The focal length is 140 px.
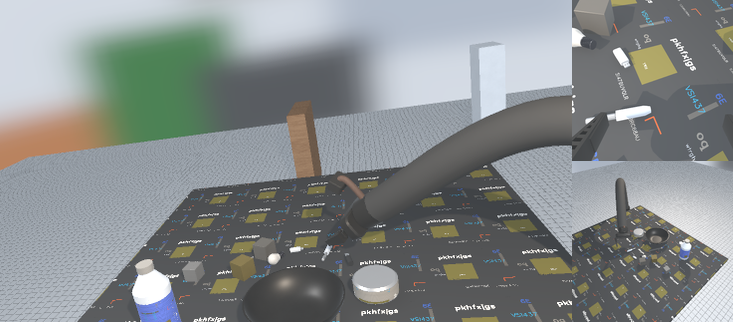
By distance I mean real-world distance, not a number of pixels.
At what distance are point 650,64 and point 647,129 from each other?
0.086 m

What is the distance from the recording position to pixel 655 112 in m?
0.159

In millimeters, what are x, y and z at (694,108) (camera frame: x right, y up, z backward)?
(53, -35, -165)

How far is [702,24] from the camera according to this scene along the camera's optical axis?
9.50 inches

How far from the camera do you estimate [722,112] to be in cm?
16.6

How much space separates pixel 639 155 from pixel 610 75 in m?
0.099

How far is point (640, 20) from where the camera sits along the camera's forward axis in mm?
231

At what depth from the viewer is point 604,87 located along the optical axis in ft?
0.556

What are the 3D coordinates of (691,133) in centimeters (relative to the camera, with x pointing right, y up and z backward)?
(4.4, -6.0, -15.1)

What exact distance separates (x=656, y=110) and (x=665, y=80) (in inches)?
1.72

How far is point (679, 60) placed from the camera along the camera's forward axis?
198 mm

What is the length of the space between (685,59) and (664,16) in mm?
97

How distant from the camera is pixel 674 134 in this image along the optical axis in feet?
0.492

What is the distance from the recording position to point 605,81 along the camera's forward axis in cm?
17.3

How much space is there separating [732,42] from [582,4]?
0.236 m

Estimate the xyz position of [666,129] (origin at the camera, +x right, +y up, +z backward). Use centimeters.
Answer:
(1.6, -5.5, -15.2)

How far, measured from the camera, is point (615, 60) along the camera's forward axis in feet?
0.621
